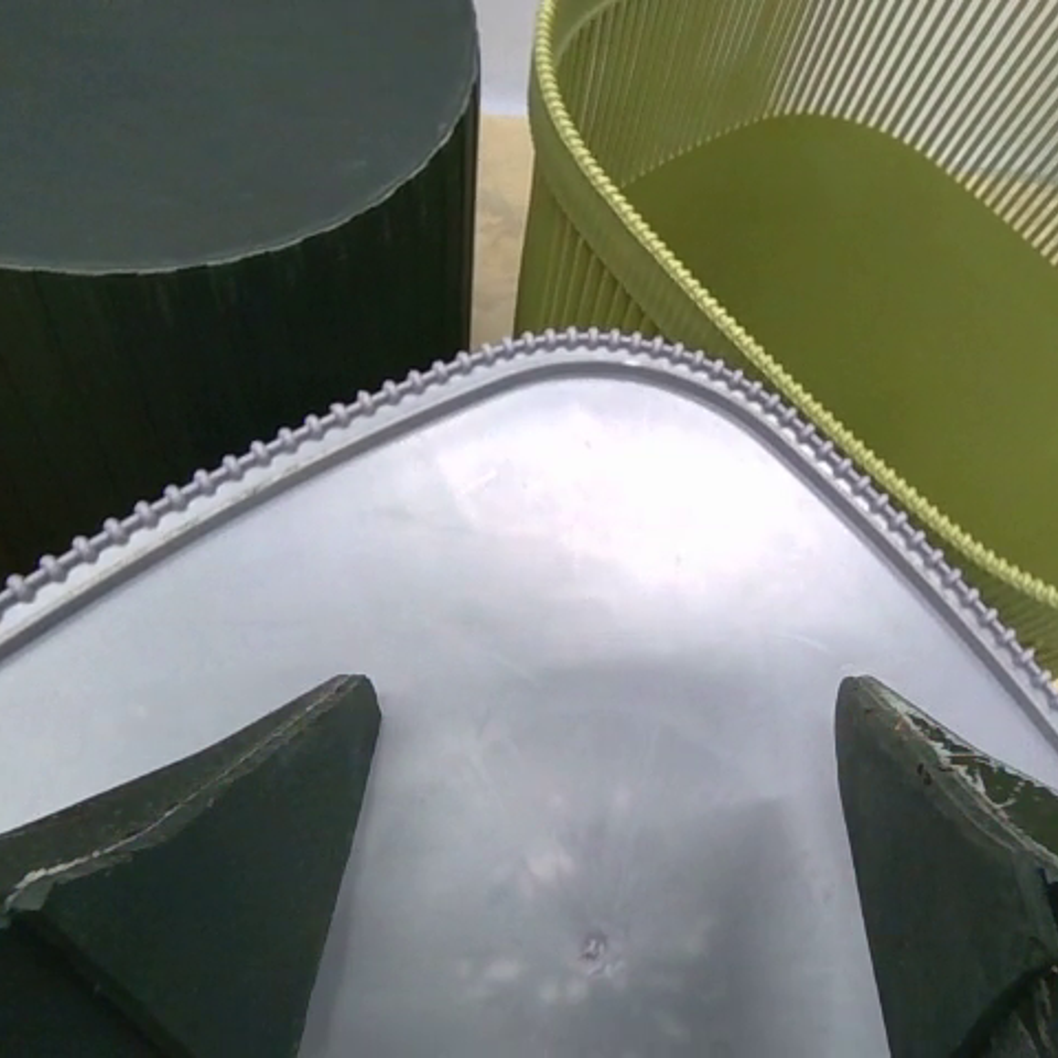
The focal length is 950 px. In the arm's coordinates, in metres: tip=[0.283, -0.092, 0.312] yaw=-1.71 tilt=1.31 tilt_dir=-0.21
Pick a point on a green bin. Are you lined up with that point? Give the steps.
Green bin: at (942, 331)
Spot straight below the gripper: (588, 717)
Offset right in the picture ≈ 0.186 m
Offset up in the picture ≈ 0.229 m
Picture right, in the arm's axes = (cos(yaw), sin(yaw)) = (cos(-1.71), sin(-1.71)) = (-0.139, -0.990)
Picture up, in the arm's axes = (-sin(yaw), cos(yaw)) = (0.990, -0.139)
Move = offset right * picture right + offset up * picture up = 0.186 * (-0.139, -0.990) + 0.229 * (0.990, -0.139) = (0.201, -0.216) m
New position = tip + move = (0.283, -0.092) + (0.201, -0.216) = (0.484, -0.308) m
Distance to move = sqrt(0.201^2 + (-0.216)^2) = 0.295 m
Lined up (within 0.02 m)? 0.295 >= 0.02, so no
